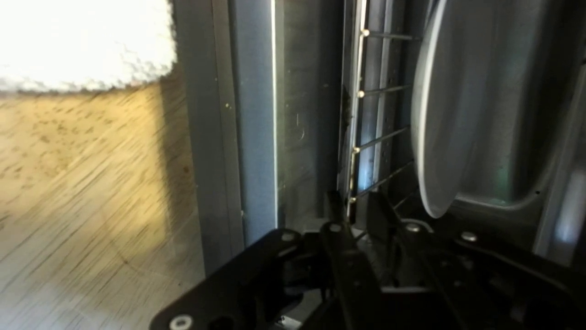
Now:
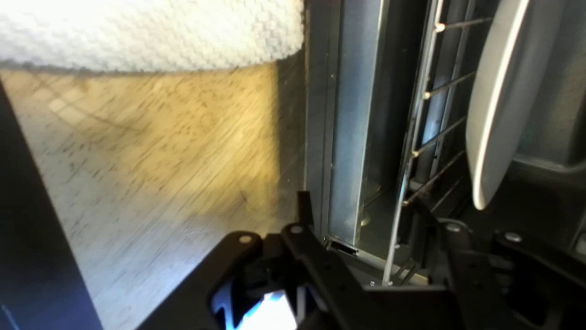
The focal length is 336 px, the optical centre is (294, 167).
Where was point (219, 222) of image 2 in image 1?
[82, 296]
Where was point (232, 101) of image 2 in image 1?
[93, 137]
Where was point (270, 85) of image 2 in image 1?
[153, 118]
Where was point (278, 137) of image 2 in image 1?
[171, 182]
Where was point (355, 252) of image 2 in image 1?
[281, 320]
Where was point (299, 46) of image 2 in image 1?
[168, 65]
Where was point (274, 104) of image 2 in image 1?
[162, 142]
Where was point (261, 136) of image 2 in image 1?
[145, 180]
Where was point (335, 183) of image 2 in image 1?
[248, 234]
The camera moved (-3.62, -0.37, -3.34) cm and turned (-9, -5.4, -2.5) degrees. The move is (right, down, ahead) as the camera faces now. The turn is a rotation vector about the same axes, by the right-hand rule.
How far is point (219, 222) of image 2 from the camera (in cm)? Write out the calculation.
In image 1: (82, 296)
Lens distortion: small
Without the rotation = (82, 296) rotated by (9, 5.4, 2.5) degrees = (128, 226)
Disparity in x = 128 - 219 = -91 px
Pixels from centre = 128 - 294 = -166 px
Depth = (focal length * move right - pixels from centre * move ahead) / disparity = (336 * (-3.62) - (-166) * (-3.34)) / (-91) = (-1216.32 - 554.44) / (-91) = -1770.76 / (-91) = 19.5 cm
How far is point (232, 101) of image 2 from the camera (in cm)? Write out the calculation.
In image 1: (93, 137)
Lens distortion: small
Without the rotation = (93, 137) rotated by (9, 5.4, 2.5) degrees = (132, 77)
Disparity in x = 132 - 232 = -100 px
Pixels from centre = 132 - 294 = -162 px
Depth = (focal length * move right - pixels from centre * move ahead) / disparity = (336 * (-3.62) - (-162) * (-3.34)) / (-100) = (-1216.32 - 541.08) / (-100) = -1757.4 / (-100) = 17.6 cm
